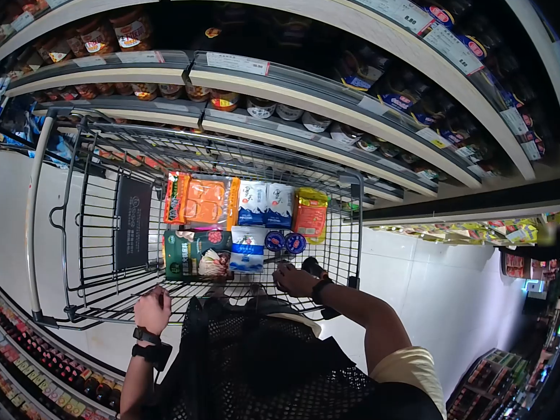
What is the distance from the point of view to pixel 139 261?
21.75 inches

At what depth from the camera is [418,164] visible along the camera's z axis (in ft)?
1.912

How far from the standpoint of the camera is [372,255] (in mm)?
1318

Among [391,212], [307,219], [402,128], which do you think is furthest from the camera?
[391,212]

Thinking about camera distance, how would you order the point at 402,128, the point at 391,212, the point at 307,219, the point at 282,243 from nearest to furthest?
the point at 402,128 < the point at 282,243 < the point at 307,219 < the point at 391,212

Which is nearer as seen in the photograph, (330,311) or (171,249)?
(330,311)

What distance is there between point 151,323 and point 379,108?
2.023 feet

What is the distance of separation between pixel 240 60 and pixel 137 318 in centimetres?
53.6

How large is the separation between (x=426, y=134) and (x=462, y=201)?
1.234ft

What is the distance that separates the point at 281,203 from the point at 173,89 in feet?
1.689

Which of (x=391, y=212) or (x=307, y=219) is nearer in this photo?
(x=307, y=219)

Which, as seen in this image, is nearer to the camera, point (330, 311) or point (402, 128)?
point (402, 128)

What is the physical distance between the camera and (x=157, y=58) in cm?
28.2

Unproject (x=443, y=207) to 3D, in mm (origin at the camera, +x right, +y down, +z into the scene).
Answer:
(581, -12, 632)

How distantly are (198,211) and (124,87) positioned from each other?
0.493 meters

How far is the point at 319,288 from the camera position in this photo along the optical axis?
1.589ft

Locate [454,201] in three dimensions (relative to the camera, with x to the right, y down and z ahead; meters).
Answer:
(0.599, -0.031, 0.584)

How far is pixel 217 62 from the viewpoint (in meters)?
0.304

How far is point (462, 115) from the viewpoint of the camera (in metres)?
0.291

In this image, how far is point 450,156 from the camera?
1.358 feet

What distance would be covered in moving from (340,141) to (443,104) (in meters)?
0.287

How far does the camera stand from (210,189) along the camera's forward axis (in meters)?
0.754

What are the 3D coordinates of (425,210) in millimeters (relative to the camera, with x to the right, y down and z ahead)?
(558, 0, 716)
